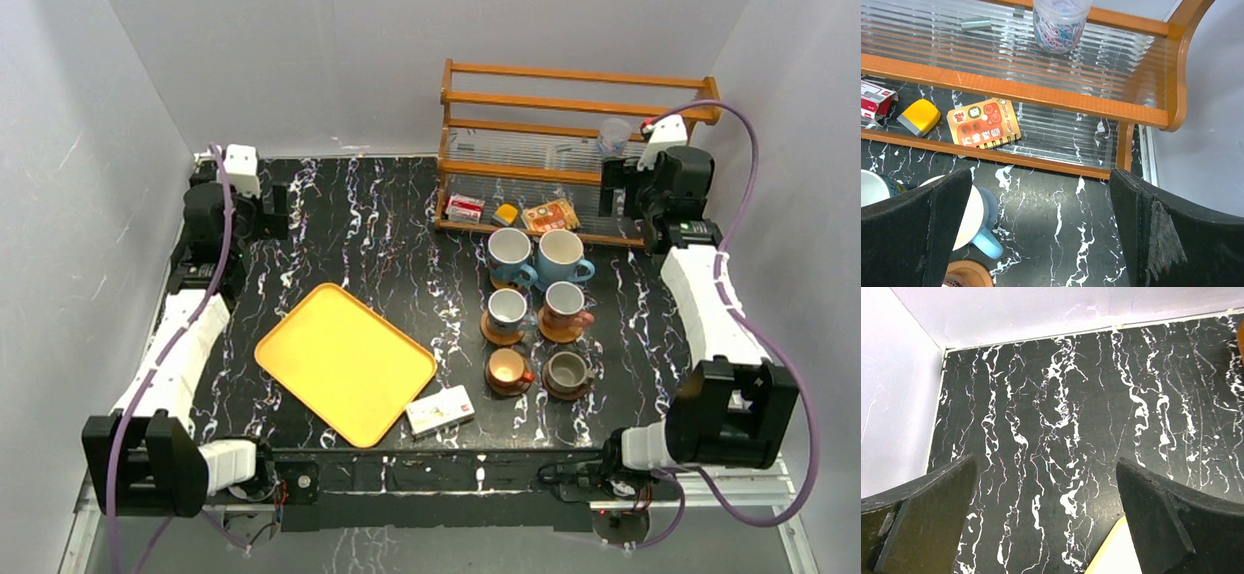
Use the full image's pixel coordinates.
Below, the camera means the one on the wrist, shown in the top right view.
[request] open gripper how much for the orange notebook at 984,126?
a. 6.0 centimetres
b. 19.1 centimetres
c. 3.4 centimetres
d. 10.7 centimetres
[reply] d
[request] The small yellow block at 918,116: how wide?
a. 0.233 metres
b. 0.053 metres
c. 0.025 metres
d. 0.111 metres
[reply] b
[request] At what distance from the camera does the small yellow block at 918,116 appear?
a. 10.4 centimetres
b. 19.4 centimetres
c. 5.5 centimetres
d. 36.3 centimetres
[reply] d
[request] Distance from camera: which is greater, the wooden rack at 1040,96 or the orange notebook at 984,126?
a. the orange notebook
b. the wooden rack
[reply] a
